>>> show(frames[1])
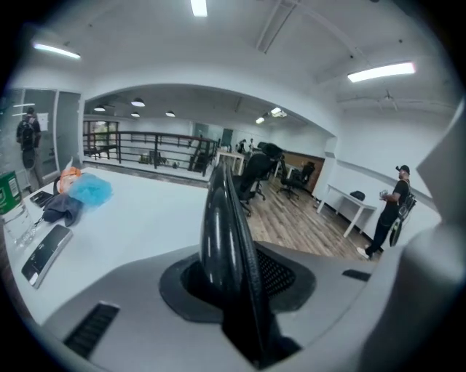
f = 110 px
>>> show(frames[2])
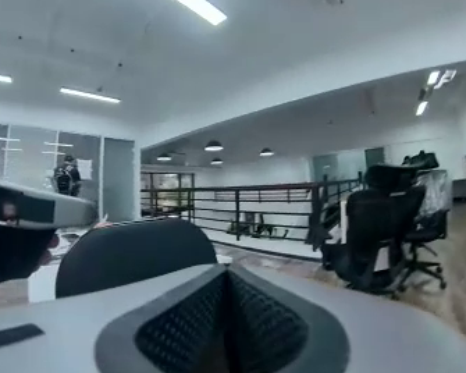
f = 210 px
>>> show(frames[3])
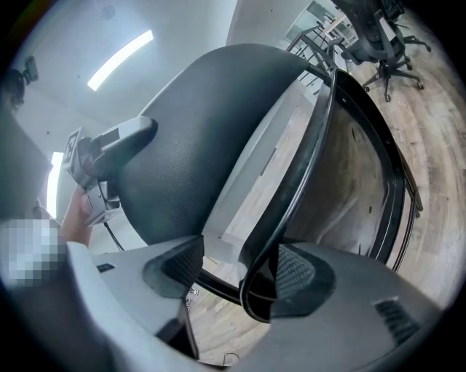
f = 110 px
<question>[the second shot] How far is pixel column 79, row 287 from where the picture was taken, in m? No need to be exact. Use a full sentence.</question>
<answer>Pixel column 79, row 287 has a depth from the camera of 0.4 m.</answer>
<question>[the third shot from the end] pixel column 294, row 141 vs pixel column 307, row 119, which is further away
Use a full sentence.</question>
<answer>When pixel column 294, row 141 and pixel column 307, row 119 are compared by camera distance, the farther is pixel column 294, row 141.</answer>
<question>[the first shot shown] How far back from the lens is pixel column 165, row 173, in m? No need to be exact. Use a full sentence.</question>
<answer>The estimated depth of pixel column 165, row 173 from the camera is 2.5 m.</answer>
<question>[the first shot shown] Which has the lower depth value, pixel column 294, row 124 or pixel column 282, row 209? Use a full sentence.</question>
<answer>Of pixel column 282, row 209 and pixel column 294, row 124, the one nearer the lens is pixel column 282, row 209.</answer>
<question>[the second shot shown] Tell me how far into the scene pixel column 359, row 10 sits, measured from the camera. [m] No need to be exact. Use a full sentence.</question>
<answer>The range from the camera to pixel column 359, row 10 is 2.0 m.</answer>
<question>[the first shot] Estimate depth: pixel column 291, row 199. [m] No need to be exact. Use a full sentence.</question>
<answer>Measured from the camera, pixel column 291, row 199 is 2.9 m away.</answer>
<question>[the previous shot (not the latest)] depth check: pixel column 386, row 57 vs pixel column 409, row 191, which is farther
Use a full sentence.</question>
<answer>Depth comparison of pixel column 386, row 57 and pixel column 409, row 191: the farther is pixel column 386, row 57.</answer>
